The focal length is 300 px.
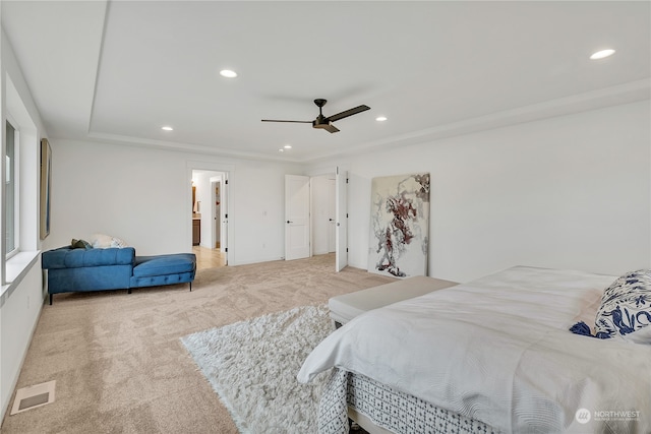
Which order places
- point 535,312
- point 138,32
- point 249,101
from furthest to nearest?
point 249,101, point 138,32, point 535,312

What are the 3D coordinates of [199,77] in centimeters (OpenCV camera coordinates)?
(-114, -126, 272)

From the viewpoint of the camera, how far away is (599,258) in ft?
11.0

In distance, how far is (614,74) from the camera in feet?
8.77

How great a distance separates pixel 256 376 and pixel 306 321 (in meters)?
1.07

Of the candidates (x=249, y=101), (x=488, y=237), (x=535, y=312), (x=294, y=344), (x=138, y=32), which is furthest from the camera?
(x=488, y=237)

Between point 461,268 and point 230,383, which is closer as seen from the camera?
point 230,383

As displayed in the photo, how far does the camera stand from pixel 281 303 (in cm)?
389

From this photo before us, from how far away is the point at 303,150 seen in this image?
617 centimetres

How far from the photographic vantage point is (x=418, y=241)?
5.05m

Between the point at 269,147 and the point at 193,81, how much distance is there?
3.04 meters

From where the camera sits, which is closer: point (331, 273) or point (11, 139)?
point (11, 139)

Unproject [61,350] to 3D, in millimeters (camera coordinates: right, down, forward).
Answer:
(-2309, 1166, 2629)

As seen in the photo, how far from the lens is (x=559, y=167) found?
3.63m

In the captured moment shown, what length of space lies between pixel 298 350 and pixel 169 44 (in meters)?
2.57

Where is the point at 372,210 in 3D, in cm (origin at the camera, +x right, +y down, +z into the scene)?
(92, -12, 582)

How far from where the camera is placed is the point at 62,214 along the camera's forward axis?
4809 millimetres

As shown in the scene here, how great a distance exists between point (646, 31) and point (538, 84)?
0.86 m

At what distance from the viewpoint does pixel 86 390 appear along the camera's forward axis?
6.75 feet

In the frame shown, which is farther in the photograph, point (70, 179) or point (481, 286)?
point (70, 179)

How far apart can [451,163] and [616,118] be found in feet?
6.20

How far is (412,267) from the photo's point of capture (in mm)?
5094

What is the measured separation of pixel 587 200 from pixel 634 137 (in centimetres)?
75
